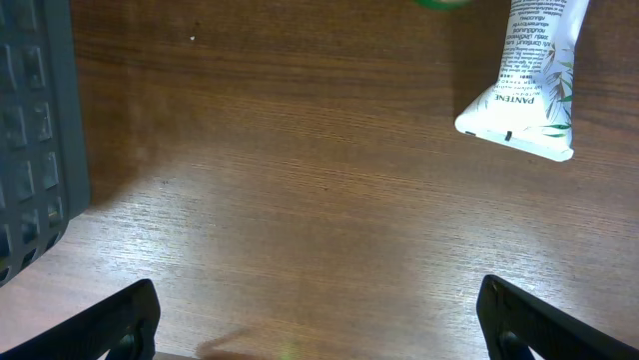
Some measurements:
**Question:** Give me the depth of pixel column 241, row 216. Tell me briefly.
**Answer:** About 297 mm.

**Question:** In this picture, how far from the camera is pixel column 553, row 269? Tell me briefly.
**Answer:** The camera is 283 mm from pixel column 553, row 269.

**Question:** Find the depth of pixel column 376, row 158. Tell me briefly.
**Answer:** Its depth is about 268 mm.

